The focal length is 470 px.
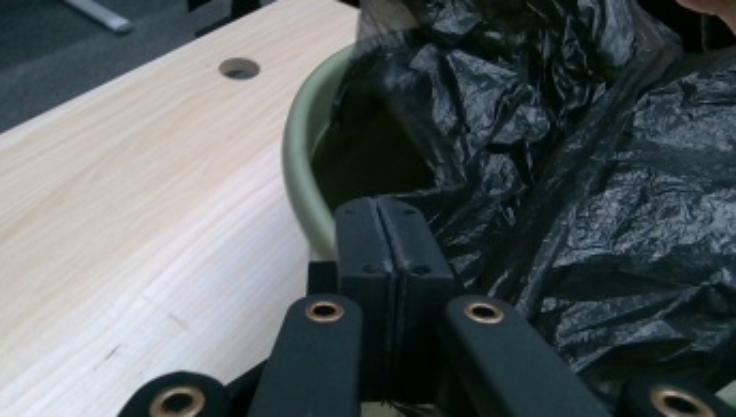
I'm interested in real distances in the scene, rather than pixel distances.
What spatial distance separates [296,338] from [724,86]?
0.218 meters

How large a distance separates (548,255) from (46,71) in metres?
1.854

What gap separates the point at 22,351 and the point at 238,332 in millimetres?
143

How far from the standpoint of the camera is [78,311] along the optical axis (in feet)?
1.049

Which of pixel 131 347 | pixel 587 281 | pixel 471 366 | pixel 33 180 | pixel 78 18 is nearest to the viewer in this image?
pixel 471 366

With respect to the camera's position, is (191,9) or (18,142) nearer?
(18,142)

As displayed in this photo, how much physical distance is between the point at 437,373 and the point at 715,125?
178 millimetres

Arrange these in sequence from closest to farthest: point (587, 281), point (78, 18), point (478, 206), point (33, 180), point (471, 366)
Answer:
point (471, 366), point (587, 281), point (478, 206), point (33, 180), point (78, 18)

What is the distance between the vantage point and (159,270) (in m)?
0.355

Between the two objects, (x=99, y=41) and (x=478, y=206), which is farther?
(x=99, y=41)

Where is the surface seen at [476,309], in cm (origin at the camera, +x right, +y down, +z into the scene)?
(1.7, 1.6, 7.7)

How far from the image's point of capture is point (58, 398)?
281 mm

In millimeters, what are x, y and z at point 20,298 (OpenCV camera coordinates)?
(-253, 65, 318)

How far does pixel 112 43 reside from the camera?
167.6 centimetres

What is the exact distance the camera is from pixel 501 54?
20.8 centimetres

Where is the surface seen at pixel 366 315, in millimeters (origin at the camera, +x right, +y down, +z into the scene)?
(0, 19, 84)

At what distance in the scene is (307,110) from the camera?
0.666 feet

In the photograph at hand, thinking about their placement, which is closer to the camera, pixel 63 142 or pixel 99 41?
pixel 63 142

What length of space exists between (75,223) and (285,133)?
27.7 centimetres

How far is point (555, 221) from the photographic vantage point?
0.543 feet

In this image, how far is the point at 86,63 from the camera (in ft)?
5.167

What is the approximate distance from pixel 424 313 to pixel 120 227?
1.187 ft

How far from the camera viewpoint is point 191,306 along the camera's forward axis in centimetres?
33.9
